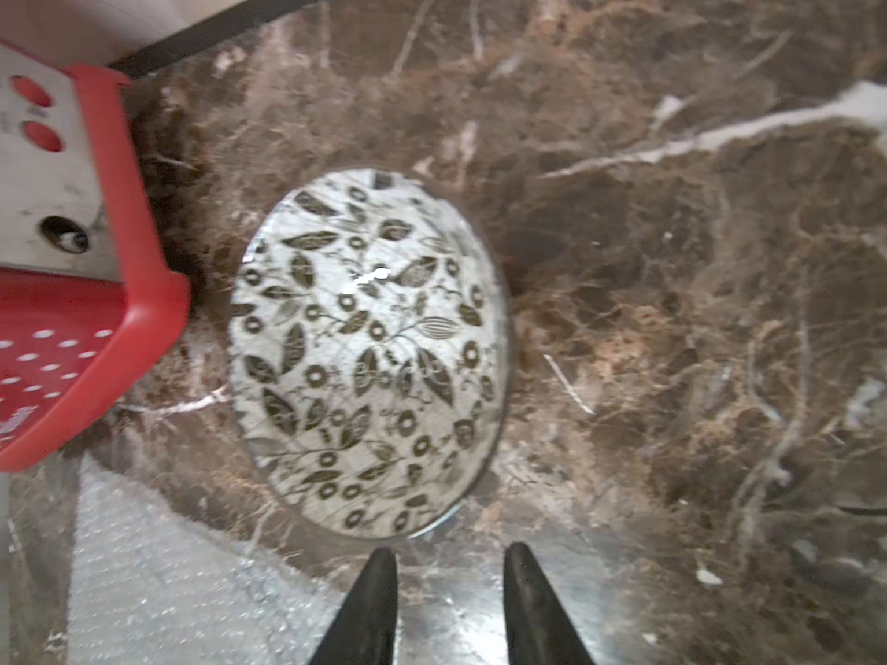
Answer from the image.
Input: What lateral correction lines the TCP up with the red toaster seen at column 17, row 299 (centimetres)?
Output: left by 19.3 cm
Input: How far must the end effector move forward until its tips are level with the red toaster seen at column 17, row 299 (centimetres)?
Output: 9.8 cm
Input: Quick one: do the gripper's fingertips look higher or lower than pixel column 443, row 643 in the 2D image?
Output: higher
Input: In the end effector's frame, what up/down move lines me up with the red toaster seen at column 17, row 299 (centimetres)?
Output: up by 2.8 cm
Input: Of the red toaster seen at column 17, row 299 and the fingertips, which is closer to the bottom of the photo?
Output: the fingertips
